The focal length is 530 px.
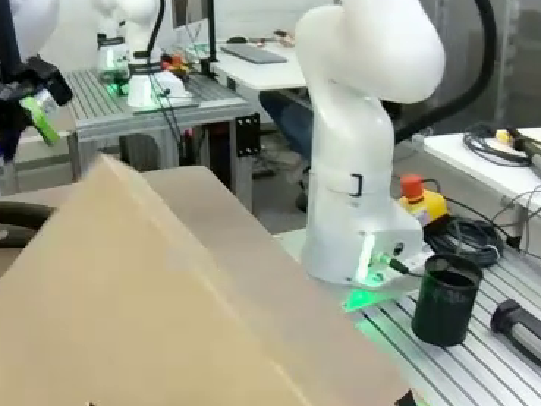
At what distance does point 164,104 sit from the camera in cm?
165.2

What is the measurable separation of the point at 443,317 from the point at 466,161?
1.475 feet

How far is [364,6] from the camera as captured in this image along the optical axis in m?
0.60

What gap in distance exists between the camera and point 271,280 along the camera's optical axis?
21.69 inches

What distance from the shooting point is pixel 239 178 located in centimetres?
188.2

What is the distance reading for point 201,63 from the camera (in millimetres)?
2109

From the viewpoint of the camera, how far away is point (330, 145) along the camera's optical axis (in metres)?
0.72

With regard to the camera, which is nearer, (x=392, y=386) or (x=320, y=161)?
(x=392, y=386)

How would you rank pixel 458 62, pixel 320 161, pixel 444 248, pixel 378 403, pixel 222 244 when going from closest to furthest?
pixel 378 403 → pixel 222 244 → pixel 320 161 → pixel 444 248 → pixel 458 62

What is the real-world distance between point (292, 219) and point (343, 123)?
1578 millimetres

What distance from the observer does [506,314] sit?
2.270 ft

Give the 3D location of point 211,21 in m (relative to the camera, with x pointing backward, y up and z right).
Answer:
(-2.059, 0.738, -0.223)

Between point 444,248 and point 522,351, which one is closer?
point 522,351

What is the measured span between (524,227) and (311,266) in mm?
425

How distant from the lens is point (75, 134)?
1537mm

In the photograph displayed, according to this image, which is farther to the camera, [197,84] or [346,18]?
[197,84]

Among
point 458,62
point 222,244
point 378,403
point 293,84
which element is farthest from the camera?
point 458,62

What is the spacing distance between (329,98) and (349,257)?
0.23 meters

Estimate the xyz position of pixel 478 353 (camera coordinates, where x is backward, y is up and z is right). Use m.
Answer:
(-0.665, -0.197, 0.287)

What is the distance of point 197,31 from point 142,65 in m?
0.69

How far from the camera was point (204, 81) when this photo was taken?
77.35 inches

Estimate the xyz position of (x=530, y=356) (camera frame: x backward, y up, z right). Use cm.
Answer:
(-65.5, -20.2, 36.4)

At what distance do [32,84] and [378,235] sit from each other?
53.2 cm
